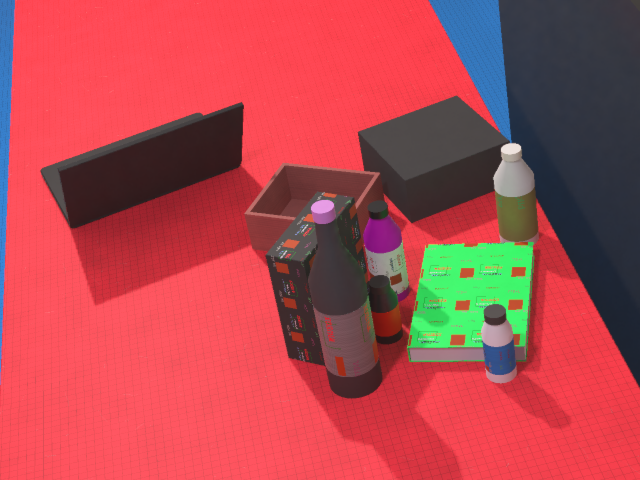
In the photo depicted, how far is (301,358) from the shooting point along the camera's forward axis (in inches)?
79.28

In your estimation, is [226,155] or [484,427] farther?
[226,155]

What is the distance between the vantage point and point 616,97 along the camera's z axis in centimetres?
267.3

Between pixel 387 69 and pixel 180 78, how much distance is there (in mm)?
422

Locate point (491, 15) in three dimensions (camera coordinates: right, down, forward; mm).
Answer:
(574, -752, 4657)

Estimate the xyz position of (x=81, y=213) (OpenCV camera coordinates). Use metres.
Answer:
(-0.405, -0.045, 2.364)

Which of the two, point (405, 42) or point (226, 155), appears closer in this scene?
point (226, 155)

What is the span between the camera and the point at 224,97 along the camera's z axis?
2686 millimetres

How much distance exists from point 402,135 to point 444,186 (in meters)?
0.130

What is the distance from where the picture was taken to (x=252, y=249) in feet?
7.423

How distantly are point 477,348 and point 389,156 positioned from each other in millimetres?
444

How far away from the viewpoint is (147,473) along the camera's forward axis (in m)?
1.880

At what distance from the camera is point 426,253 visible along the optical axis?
213.3 centimetres

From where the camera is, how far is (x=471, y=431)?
184.7cm

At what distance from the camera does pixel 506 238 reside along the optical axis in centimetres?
214.7

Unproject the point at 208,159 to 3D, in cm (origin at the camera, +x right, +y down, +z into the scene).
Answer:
(-19.2, -13.9, 239.8)

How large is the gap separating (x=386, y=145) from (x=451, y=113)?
5.31 inches

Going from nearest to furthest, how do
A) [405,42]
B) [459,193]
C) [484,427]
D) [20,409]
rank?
[484,427] → [20,409] → [459,193] → [405,42]

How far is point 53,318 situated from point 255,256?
0.335m

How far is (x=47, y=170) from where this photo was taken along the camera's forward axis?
254.6 cm

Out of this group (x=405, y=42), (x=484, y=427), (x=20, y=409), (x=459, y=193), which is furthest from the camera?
(x=405, y=42)

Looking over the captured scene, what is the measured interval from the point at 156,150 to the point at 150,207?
15.4cm
